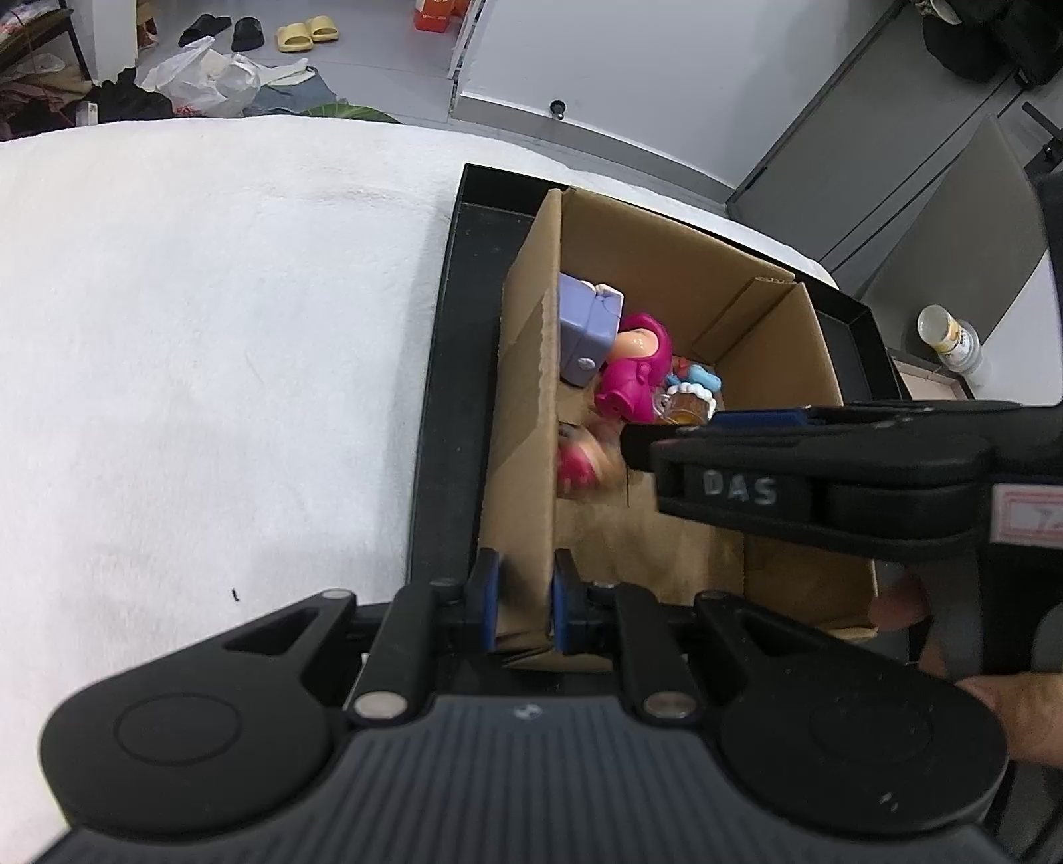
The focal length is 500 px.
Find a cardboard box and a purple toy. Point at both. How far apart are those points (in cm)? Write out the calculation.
Cardboard box: pixel (732, 310), depth ~ 27.4 cm
Purple toy: pixel (588, 310), depth ~ 24.8 cm
Difference across the image ~ 9.3 cm
Depth difference = 27.4 - 24.8 = 2.6 cm
Distance = sqrt(difference across the image**2 + depth difference**2) = sqrt(9.3**2 + 2.6**2) = 9.7 cm
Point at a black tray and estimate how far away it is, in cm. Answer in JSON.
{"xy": [496, 205], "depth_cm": 33.3}
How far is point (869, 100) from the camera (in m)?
0.818
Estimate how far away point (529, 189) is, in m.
0.325
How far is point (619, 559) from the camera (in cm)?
23.8
